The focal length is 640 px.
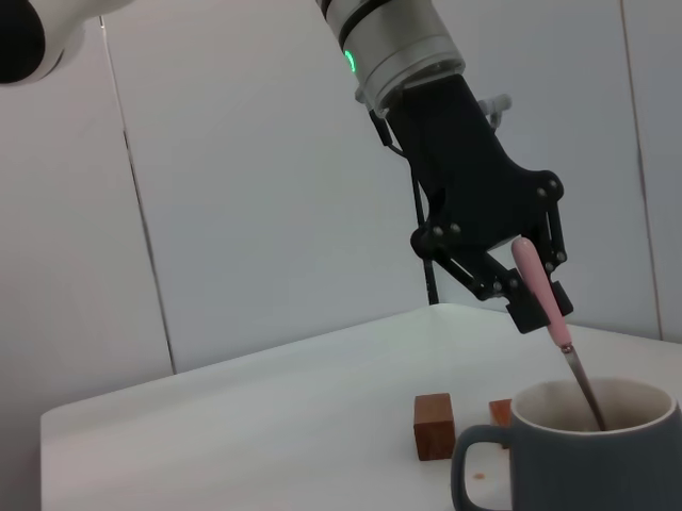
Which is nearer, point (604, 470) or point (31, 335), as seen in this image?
point (604, 470)

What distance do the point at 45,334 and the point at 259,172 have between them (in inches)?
13.48

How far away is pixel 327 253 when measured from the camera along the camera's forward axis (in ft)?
3.095

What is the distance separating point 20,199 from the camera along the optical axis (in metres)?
0.790

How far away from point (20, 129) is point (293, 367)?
438mm

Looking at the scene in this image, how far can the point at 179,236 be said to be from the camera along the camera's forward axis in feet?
2.830

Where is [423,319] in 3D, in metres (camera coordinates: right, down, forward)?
(0.110, 0.092, 0.940)

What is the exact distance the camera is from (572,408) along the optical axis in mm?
358

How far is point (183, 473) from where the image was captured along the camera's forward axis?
539mm

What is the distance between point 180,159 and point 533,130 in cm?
45.2

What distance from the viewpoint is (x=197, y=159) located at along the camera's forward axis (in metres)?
0.864

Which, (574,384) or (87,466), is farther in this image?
(87,466)

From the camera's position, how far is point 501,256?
2.802 ft

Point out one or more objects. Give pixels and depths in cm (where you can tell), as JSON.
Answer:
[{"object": "cup", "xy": [581, 446], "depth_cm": 30.1}, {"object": "spoon", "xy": [546, 298]}]

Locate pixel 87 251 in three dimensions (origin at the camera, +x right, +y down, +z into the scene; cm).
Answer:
(-32.9, -0.6, 82.1)

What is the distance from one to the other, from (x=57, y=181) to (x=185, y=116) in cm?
18.0

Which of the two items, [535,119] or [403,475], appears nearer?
[403,475]

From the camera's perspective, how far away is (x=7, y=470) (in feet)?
2.635
